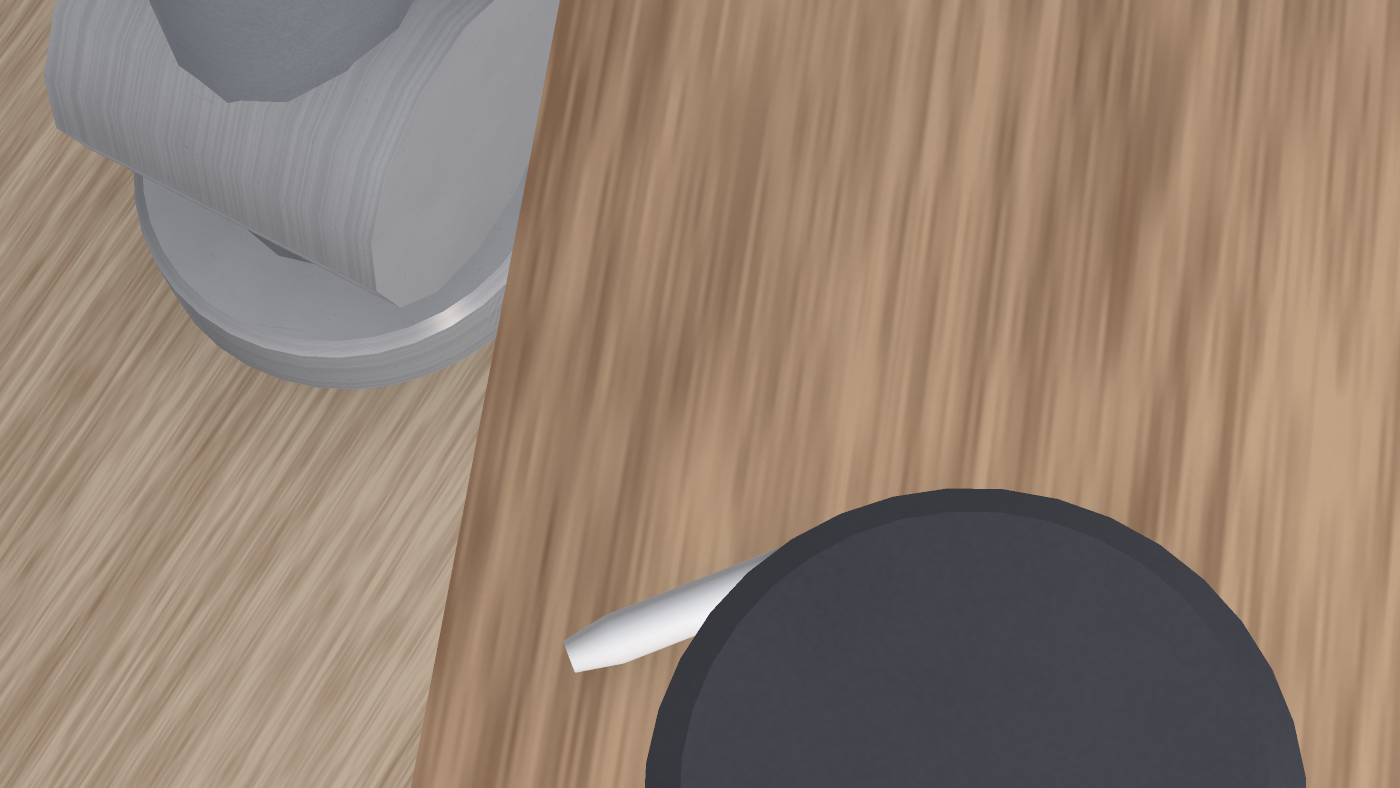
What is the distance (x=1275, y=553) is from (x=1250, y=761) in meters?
0.14

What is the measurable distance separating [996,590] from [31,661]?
693 mm

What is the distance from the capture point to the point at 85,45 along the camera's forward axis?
34.47 inches

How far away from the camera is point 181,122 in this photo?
2.859 feet

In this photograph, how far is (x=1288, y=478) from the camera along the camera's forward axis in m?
0.43

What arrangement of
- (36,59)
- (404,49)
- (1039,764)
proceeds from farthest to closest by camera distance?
(36,59) > (404,49) > (1039,764)

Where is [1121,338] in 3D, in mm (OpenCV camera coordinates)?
(63, -8, 439)

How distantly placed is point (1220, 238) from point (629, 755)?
11.8 cm

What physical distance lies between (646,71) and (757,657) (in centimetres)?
18.2

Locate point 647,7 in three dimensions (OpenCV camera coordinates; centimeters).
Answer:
(-0.8, -6.1, 46.6)

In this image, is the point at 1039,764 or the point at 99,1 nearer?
the point at 1039,764

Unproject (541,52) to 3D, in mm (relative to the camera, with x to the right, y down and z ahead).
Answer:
(-49, -106, 912)

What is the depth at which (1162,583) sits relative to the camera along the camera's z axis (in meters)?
0.30

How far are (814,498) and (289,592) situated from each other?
535 millimetres

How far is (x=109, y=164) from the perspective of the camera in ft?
3.31

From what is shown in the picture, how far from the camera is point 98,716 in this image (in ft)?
3.06

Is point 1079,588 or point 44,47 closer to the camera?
point 1079,588

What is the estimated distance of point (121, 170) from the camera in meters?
1.01

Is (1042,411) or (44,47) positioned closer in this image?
(1042,411)

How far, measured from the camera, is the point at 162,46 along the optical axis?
86.5 cm

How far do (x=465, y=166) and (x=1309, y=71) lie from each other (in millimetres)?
476

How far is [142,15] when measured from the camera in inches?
34.12

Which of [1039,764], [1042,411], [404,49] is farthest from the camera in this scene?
[404,49]
